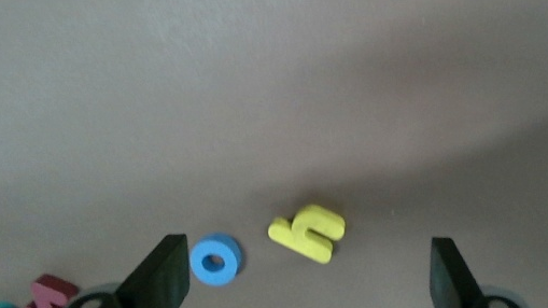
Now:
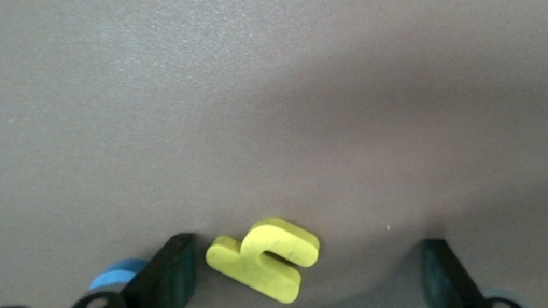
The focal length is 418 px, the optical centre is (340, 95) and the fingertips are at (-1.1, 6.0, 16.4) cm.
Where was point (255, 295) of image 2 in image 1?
[302, 259]
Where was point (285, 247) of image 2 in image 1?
[322, 226]
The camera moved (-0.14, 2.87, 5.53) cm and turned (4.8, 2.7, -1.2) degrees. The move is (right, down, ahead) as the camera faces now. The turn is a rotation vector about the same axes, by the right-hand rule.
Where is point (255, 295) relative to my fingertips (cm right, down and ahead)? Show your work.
In image 1: (302, 259)
Lens distortion: small
Without the rotation = (302, 259) rotated by (-4.8, -2.7, 1.2) degrees = (276, 301)
Parallax in x = 276 - 255 = 21 px
Pixels from centre = 276 - 340 = -64 px
Depth = (focal length * move right - pixels from centre * move ahead) / parallax = (418 * (-0.14) - (-64) * 5.53) / 21 = (-58.52 - (-353.92)) / 21 = 295.4 / 21 = 14.1 cm
Right of the camera = (x - centre x) * depth / focal length = (255 - 340) * 14.1 / 418 = -2.9 cm
Down from the camera = (y - centre y) * depth / focal length = (295 - 95) * 14.1 / 418 = 6.7 cm
From the fingertips = (right, down, depth) - fingertips = (-2.9, 6.7, 14.1) - (-1.1, 6.0, 16.4) = (-1.8, 0.7, -2.3) cm
Would the fingertips close on that exact spot? yes
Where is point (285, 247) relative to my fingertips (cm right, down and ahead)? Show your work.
In image 1: (322, 226)
Lens distortion: small
Without the rotation = (322, 226) rotated by (-4.8, -2.7, 1.2) degrees = (298, 265)
Parallax in y = 265 - 247 = 18 px
Pixels from centre = 265 - 95 = 170 px
Depth = (focal length * move down - pixels from centre * move ahead) / parallax = (418 * 2.87 - 170 * 5.53) / 18 = (1199.66 - 940.1) / 18 = 259.56 / 18 = 14.4 cm
Right of the camera = (x - centre x) * depth / focal length = (285 - 340) * 14.4 / 418 = -1.9 cm
Down from the camera = (y - centre y) * depth / focal length = (247 - 95) * 14.4 / 418 = 5.2 cm
From the fingertips = (right, down, depth) - fingertips = (-1.9, 5.2, 14.4) - (-1.1, 6.0, 16.4) = (-0.8, -0.8, -2.0) cm
Would the fingertips close on that exact spot? yes
